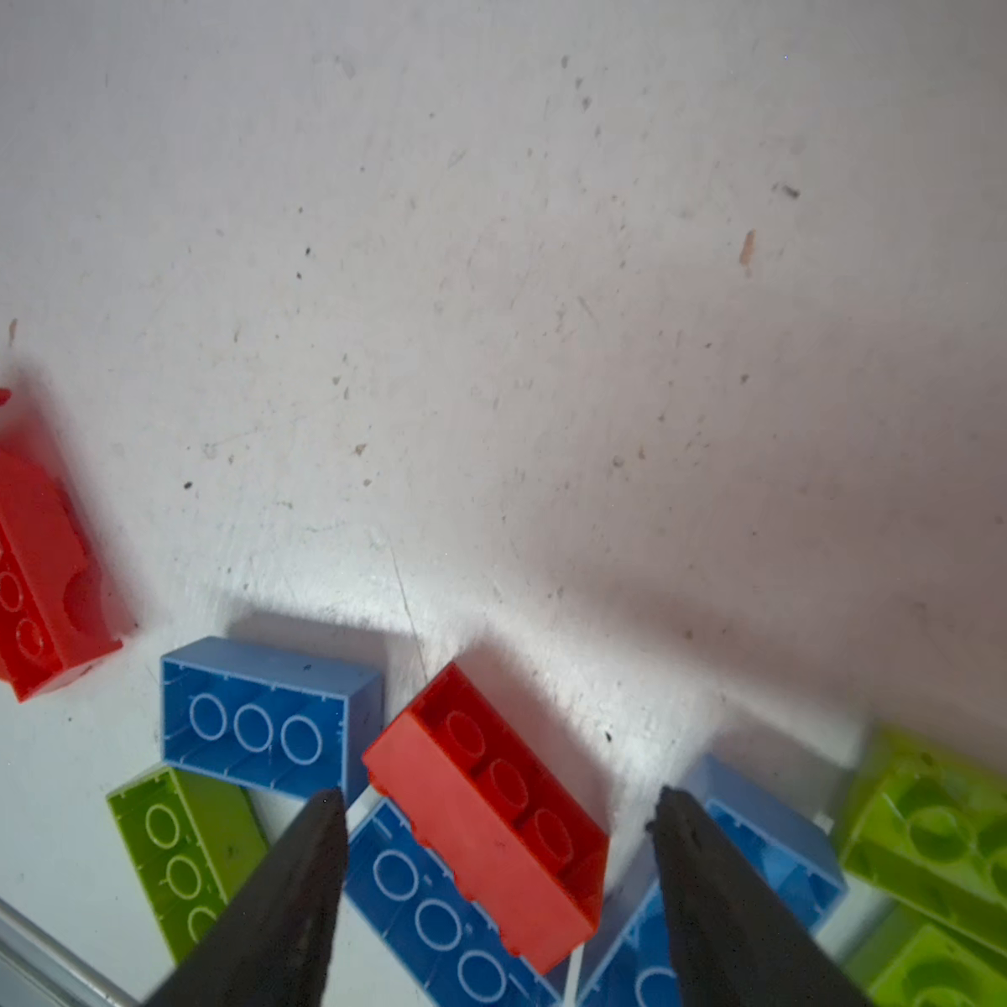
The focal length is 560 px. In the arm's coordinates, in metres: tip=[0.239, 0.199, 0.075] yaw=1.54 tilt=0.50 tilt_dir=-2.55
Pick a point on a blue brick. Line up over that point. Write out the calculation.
Blue brick: at (437, 931)
Going straight down, the gripper lands at: (558, 679)
Gap right in the image ≈ -0.028 m
Gap up in the image ≈ -0.061 m
Image right, in the arm's axes = (cos(yaw), sin(yaw)) = (cos(1.54), sin(1.54)) = (0.031, 1.000)
Image up, in the arm's axes = (-sin(yaw), cos(yaw)) = (-1.000, 0.031)
Move = gap right · image right + gap up · image up = -0.028 · (0.031, 1.000) + (-0.061) · (-1.000, 0.031) = (0.060, -0.030) m
New position = tip + move = (0.239, 0.199) + (0.060, -0.030) = (0.299, 0.169) m
Distance to move = √(0.060² + (-0.030)²) = 0.067 m
Lined up to begin with (within 0.02 m)? 0.067 ≥ 0.02, so no
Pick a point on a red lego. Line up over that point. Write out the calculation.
Red lego: at (487, 809)
Going straight down, the gripper lands at: (558, 679)
Gap right in the image ≈ -0.010 m
Gap up in the image ≈ -0.019 m
Image right, in the arm's axes = (cos(yaw), sin(yaw)) = (cos(1.54), sin(1.54)) = (0.031, 1.000)
Image up, in the arm's axes = (-sin(yaw), cos(yaw)) = (-1.000, 0.031)
Move = gap right · image right + gap up · image up = -0.010 · (0.031, 1.000) + (-0.019) · (-1.000, 0.031) = (0.019, -0.011) m
New position = tip + move = (0.239, 0.199) + (0.019, -0.011) = (0.258, 0.188) m
Distance to move = √(0.019² + (-0.011)²) = 0.022 m
Lined up to begin with (within 0.02 m)? 0.022 ≥ 0.02, so no
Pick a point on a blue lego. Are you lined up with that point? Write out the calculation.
Blue lego: at (269, 718)
Going straight down, the gripper lands at: (558, 679)
Gap right in the image ≈ -0.078 m
Gap up in the image ≈ -0.011 m
Image right, in the arm's axes = (cos(yaw), sin(yaw)) = (cos(1.54), sin(1.54)) = (0.031, 1.000)
Image up, in the arm's axes = (-sin(yaw), cos(yaw)) = (-1.000, 0.031)
Move = gap right · image right + gap up · image up = -0.078 · (0.031, 1.000) + (-0.011) · (-1.000, 0.031) = (0.009, -0.078) m
New position = tip + move = (0.239, 0.199) + (0.009, -0.078) = (0.248, 0.121) m
Distance to move = √(0.009² + (-0.078)²) = 0.079 m
Lined up (within 0.02 m)? 0.079 ≥ 0.02, so no
